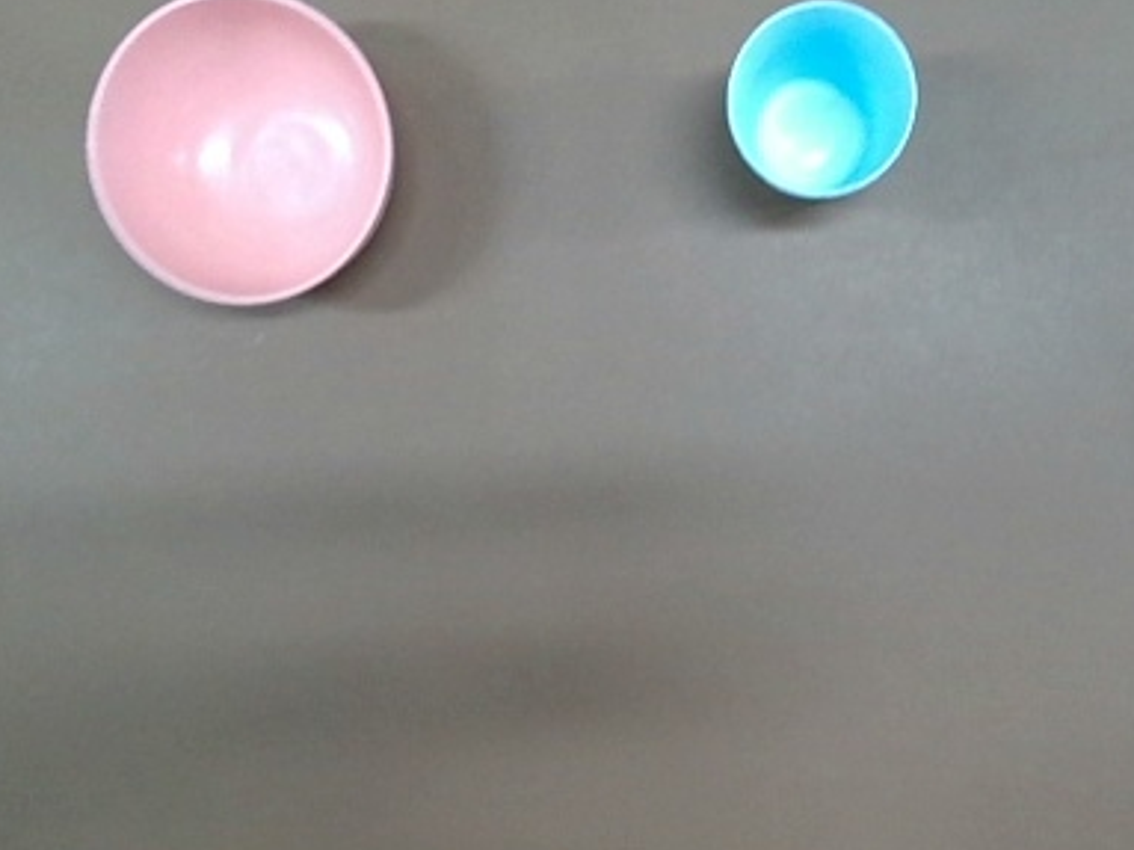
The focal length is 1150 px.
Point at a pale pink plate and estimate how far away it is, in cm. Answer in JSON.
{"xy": [241, 155], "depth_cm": 53.8}
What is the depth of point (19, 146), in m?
0.56
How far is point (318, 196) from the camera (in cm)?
54.4
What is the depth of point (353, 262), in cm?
55.6
